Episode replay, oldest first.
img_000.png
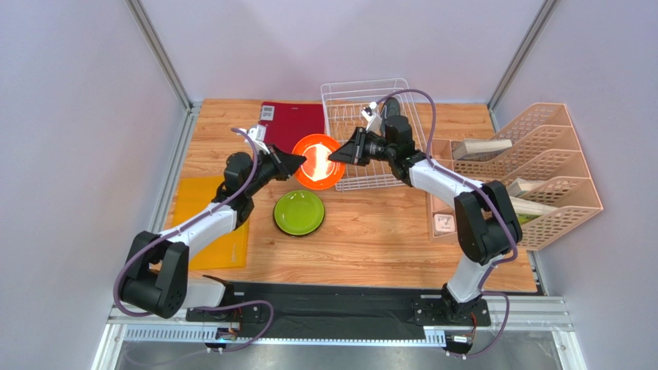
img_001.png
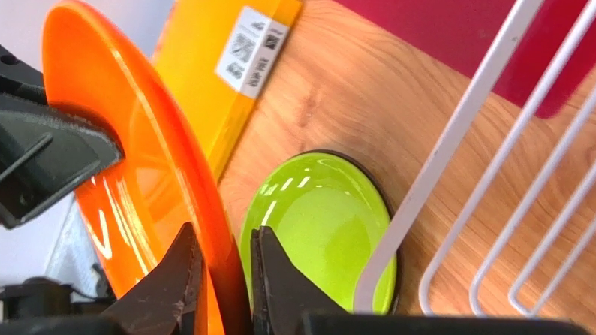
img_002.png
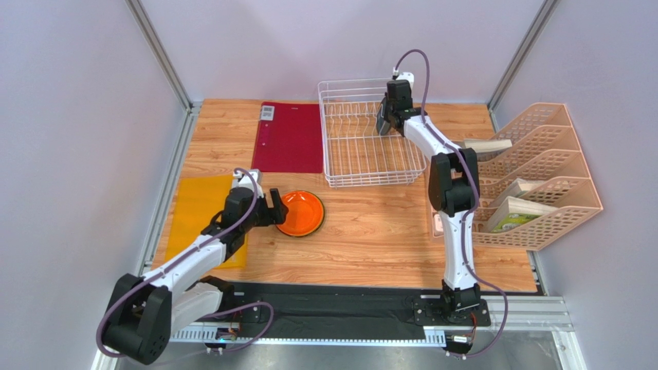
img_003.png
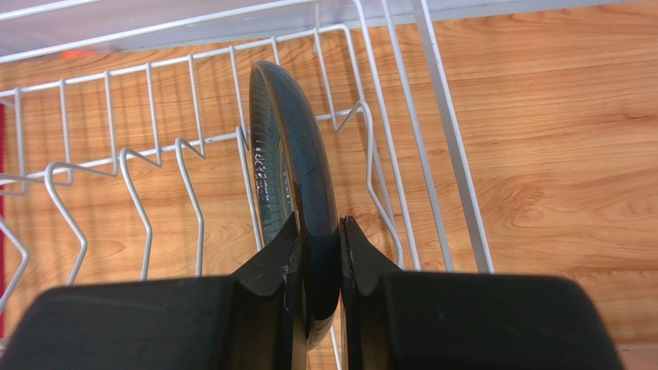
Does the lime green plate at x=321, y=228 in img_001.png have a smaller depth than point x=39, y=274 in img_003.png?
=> No
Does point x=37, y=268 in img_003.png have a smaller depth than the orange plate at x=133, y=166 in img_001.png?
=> No
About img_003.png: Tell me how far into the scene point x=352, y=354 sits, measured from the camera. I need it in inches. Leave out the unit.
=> 2.6
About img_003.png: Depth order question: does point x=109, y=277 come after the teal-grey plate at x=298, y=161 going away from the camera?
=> Yes
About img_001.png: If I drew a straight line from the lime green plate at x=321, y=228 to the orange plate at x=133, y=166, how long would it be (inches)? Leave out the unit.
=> 7.5
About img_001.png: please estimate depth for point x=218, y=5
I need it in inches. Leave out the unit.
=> 20.3
